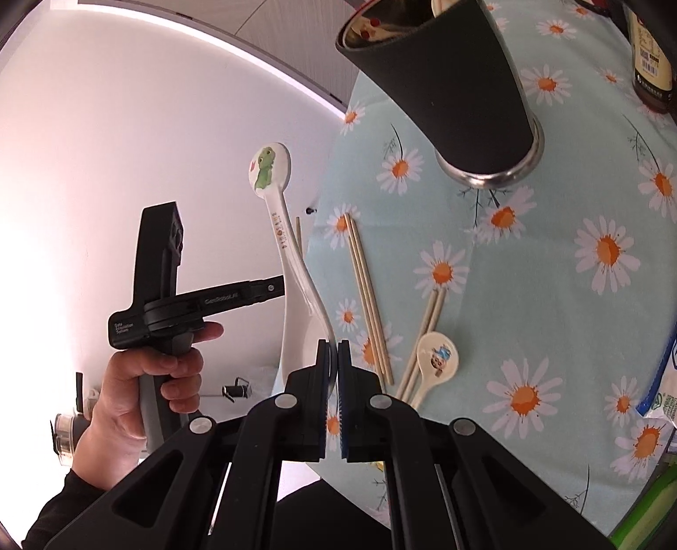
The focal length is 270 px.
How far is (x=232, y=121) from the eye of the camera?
1.202m

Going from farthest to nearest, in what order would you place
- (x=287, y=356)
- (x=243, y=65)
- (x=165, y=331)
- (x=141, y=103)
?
(x=243, y=65), (x=141, y=103), (x=165, y=331), (x=287, y=356)

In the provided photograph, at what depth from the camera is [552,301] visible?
0.515 ft

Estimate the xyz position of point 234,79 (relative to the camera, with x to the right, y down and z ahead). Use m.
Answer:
(-0.562, -1.088, 1.127)

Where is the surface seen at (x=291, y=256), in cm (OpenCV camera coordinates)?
(-2.3, -0.9, 13.3)

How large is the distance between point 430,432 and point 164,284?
19.5 cm

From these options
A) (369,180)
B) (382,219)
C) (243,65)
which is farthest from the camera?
(243,65)

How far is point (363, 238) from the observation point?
30.6 centimetres

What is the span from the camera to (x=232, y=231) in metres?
1.352

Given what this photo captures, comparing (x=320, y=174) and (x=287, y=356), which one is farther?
(x=320, y=174)

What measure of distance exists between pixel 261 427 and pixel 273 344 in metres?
1.641

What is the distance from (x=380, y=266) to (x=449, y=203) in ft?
0.316

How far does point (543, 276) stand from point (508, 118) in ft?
0.397

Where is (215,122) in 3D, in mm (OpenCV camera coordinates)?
(-633, -800, 1140)

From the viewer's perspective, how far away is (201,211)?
1.217 m

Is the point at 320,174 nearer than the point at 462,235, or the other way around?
the point at 462,235

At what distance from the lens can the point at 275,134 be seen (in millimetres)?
1390

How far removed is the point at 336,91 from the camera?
1398 millimetres

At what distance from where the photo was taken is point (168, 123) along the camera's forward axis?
0.978 metres

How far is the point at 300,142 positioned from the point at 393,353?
1.569 m

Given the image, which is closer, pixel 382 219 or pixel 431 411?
pixel 431 411

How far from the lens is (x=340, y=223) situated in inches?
13.26

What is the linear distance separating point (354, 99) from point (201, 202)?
1100mm
